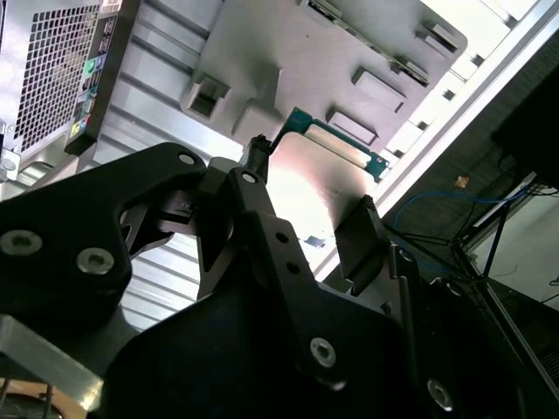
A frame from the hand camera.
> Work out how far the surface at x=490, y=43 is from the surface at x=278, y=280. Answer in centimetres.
37.7 cm
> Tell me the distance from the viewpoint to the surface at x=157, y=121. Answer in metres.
0.385 m
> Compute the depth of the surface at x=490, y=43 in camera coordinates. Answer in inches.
13.1 in
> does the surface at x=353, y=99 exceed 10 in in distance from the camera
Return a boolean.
True
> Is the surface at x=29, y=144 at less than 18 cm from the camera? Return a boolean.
False
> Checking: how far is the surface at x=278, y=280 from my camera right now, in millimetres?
74 mm
